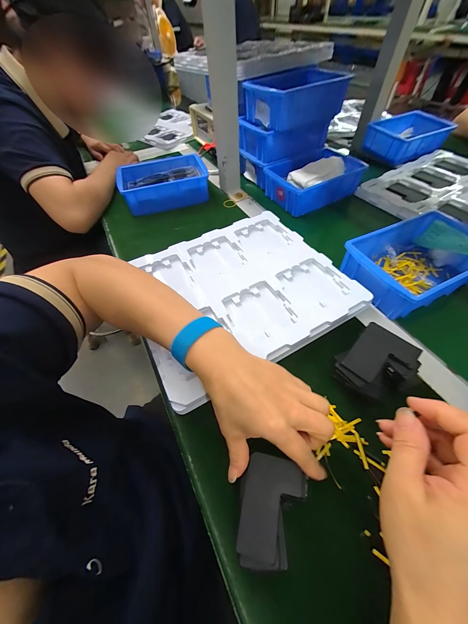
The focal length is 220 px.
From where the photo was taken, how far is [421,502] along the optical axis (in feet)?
0.470

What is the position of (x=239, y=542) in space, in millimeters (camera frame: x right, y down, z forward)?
(5, 200, 195)

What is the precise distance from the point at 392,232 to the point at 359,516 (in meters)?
0.406

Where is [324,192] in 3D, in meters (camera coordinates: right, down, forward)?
(0.194, -0.258, 0.485)

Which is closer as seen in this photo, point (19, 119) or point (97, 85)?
point (19, 119)

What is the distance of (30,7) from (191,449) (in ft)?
3.017

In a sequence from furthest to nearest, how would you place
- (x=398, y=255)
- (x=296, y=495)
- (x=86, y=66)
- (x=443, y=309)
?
(x=86, y=66) > (x=443, y=309) > (x=398, y=255) > (x=296, y=495)

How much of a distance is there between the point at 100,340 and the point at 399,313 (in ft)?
4.041

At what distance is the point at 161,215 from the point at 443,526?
0.606m

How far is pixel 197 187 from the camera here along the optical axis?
1.713 ft

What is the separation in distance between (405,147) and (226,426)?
2.608 ft

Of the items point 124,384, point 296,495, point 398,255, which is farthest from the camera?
point 124,384

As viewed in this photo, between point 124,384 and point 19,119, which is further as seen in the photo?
point 124,384

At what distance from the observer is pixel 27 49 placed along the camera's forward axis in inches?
20.71

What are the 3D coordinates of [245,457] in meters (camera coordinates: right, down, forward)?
(0.011, 0.143, 0.220)

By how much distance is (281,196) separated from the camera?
20.57 inches

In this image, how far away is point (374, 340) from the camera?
0.872ft

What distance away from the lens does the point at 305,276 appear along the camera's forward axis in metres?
0.388

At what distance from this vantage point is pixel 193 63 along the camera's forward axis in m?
0.567

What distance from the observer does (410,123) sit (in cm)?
68.0

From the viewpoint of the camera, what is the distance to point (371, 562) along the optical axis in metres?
0.199

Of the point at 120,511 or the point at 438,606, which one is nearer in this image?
the point at 438,606

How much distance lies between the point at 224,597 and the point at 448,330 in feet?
1.949
